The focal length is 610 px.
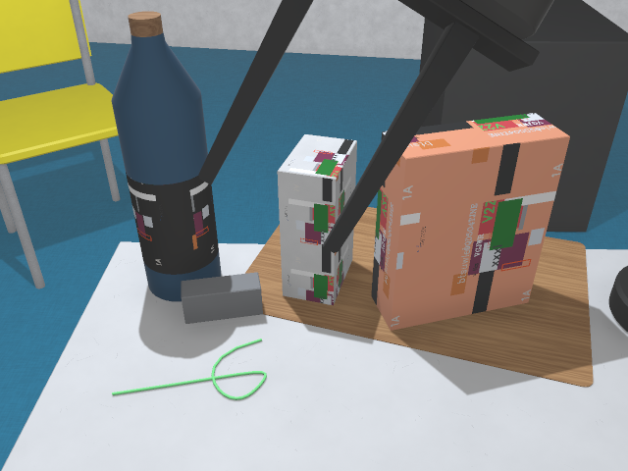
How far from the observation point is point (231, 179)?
2472mm

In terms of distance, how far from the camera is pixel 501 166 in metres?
0.58

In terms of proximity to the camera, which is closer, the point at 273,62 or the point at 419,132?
the point at 273,62

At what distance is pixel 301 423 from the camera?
56.1cm

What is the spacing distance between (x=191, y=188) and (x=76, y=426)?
253mm

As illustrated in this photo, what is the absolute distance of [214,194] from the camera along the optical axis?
2367mm

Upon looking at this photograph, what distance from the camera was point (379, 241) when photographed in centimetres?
65.0

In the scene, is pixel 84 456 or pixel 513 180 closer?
pixel 84 456

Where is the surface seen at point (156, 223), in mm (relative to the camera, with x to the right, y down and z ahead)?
(-167, -13, 644)

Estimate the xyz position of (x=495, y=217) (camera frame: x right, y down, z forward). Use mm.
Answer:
(182, -18, 612)

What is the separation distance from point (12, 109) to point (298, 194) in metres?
1.61

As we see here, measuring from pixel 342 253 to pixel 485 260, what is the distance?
15.9 centimetres

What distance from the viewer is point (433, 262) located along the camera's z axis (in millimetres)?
622

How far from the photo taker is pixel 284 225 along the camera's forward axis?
0.65 metres

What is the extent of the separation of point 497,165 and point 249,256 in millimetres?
339

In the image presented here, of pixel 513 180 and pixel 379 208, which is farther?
pixel 379 208

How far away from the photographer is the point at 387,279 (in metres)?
0.64
